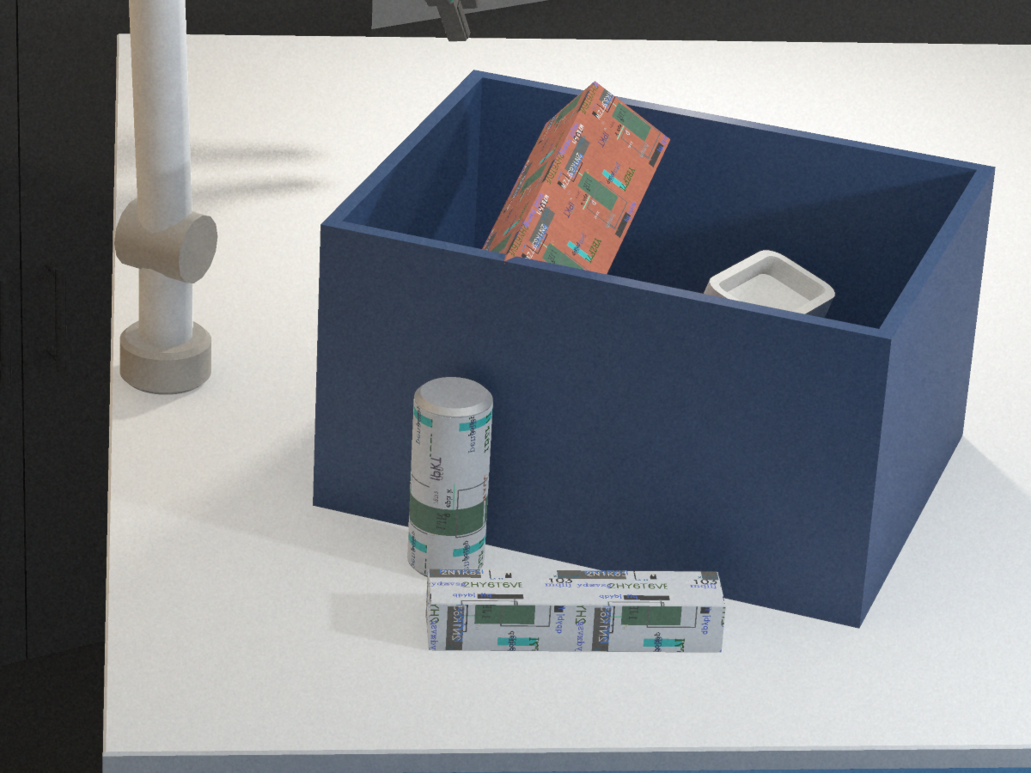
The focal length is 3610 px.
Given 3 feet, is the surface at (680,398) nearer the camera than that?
nope
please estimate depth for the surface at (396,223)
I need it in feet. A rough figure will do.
8 feet
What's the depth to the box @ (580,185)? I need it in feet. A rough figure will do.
8 feet
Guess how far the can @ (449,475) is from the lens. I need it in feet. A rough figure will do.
8 feet
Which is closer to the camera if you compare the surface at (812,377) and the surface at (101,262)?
the surface at (812,377)
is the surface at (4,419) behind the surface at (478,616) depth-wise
yep
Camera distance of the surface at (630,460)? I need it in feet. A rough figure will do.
8 feet
